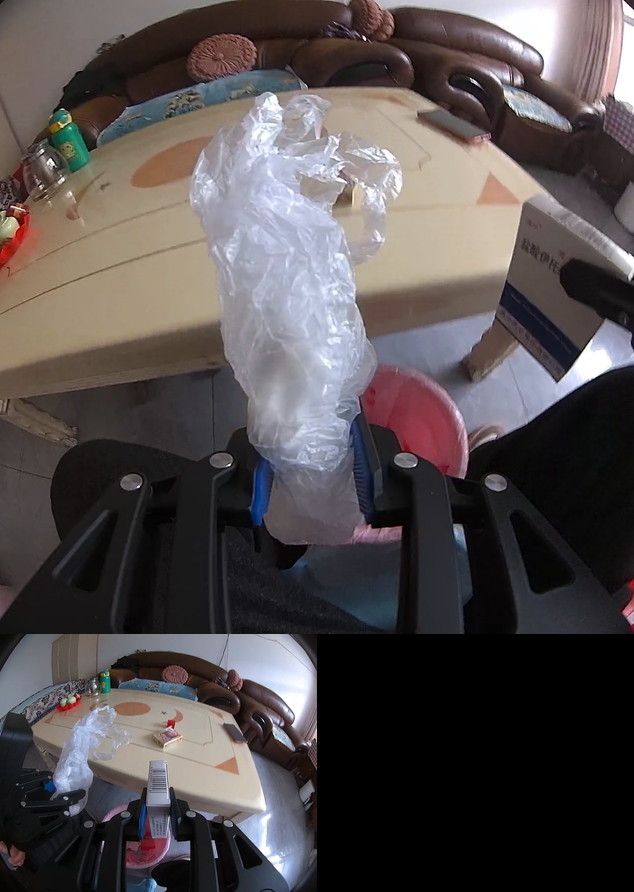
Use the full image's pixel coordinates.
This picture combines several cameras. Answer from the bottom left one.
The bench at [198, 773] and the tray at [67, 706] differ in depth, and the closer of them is the bench.
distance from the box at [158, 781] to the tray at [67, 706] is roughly 815 mm
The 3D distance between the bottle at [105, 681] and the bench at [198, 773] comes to 933 mm.
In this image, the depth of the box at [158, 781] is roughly 114 mm.
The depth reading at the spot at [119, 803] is 710 mm.
